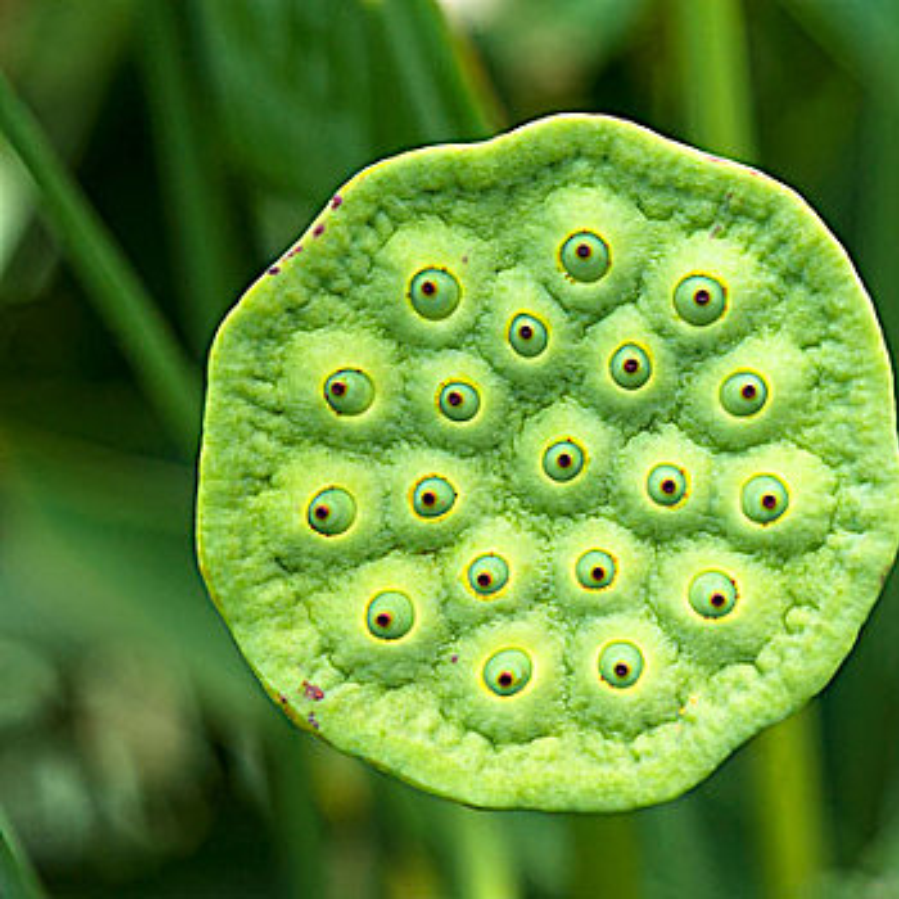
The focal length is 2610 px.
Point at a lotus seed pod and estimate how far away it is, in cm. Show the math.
Position in the image: (553, 466)
Endpoints: (224, 615), (872, 322)
Size in pixels = √((872 - 224)² + (615 - 322)²) = 711 px
Real size ≈ 9.5 cm
Depth = focal length × real size / size in pixels = 2610 × 9.5 / 711 = 34.9 cm
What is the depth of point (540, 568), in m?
0.357
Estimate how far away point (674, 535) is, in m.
0.357
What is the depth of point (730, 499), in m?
0.353
